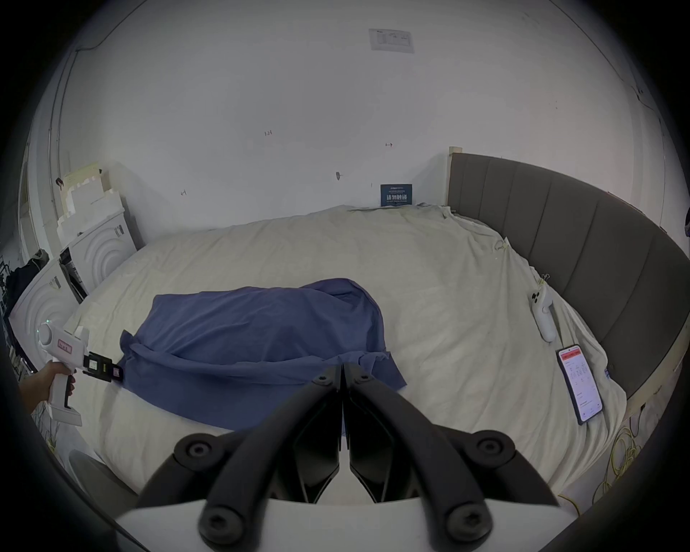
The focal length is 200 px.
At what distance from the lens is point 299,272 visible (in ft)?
1.73

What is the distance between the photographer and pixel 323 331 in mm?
340

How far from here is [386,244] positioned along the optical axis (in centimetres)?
61.0

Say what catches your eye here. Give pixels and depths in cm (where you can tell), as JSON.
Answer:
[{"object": "phone", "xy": [581, 384]}, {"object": "white controller", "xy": [541, 317]}, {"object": "grey headboard", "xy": [578, 243]}, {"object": "shirt", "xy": [261, 335], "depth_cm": 34.1}]

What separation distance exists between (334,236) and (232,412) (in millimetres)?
596

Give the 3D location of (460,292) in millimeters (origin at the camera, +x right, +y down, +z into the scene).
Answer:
(252, 35, 404)

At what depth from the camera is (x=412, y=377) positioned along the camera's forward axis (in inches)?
10.95

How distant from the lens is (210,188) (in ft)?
3.15

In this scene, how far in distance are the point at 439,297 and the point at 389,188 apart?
0.81 metres

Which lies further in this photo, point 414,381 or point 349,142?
point 349,142

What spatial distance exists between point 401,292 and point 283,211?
88.7 cm

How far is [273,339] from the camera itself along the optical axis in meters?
0.33

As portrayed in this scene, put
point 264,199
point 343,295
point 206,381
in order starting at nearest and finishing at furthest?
point 206,381, point 343,295, point 264,199

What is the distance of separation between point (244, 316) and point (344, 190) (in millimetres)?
864

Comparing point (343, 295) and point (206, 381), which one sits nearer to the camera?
point (206, 381)

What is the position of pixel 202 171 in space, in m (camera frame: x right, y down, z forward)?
(-0.829, -0.609, 0.898)

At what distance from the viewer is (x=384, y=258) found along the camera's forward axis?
0.55 m

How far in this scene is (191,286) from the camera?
50.8cm
